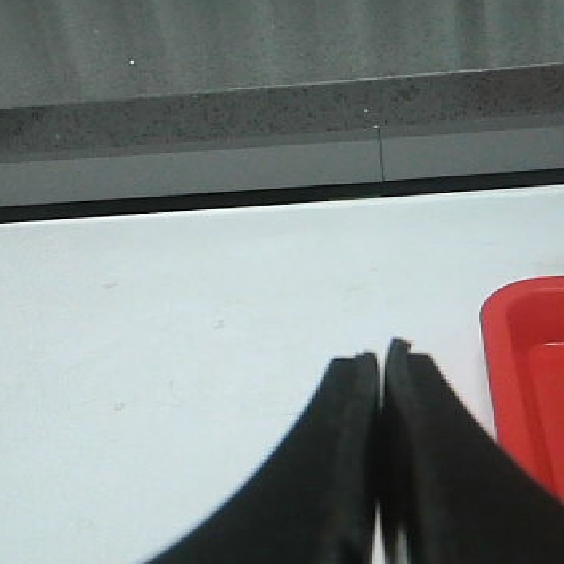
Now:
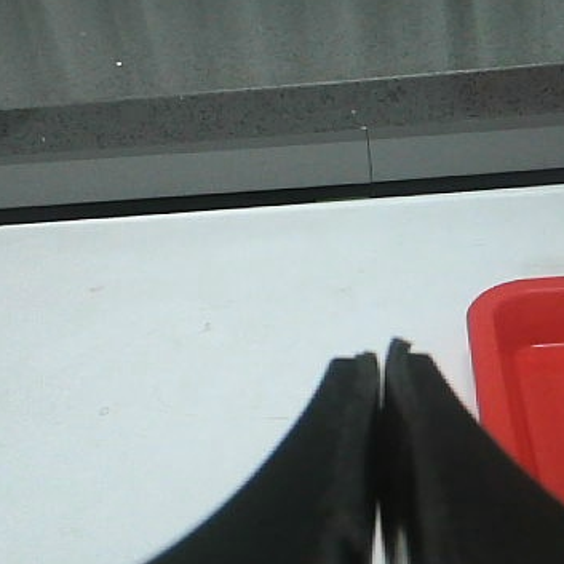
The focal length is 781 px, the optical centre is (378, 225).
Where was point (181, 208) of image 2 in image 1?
[193, 206]
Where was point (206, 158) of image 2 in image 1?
[219, 157]
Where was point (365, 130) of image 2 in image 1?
[377, 129]
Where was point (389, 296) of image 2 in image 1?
[401, 294]
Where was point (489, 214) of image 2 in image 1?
[501, 213]
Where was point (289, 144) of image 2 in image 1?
[302, 142]
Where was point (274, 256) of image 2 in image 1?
[286, 254]
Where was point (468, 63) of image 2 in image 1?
[481, 62]
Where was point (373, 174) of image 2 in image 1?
[384, 173]
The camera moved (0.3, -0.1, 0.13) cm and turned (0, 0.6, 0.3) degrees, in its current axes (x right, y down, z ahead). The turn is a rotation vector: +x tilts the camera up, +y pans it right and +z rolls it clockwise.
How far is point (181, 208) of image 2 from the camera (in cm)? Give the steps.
Match in image 1: (193, 206)
Lens distortion: small
With the camera's turn undone = (193, 206) rotated by (0, -0.6, -0.3) degrees = (184, 207)
Disparity in x = 184 - 181 = 3 px, too small to triangulate
Estimated depth ≈ 64.9 cm
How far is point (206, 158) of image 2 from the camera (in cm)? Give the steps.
Match in image 1: (219, 157)
Lens distortion: small
With the camera's turn undone = (219, 157) rotated by (0, -0.6, -0.3) degrees = (210, 158)
Disparity in x = 210 - 206 = 4 px, too small to triangulate
Estimated depth ≈ 62.5 cm
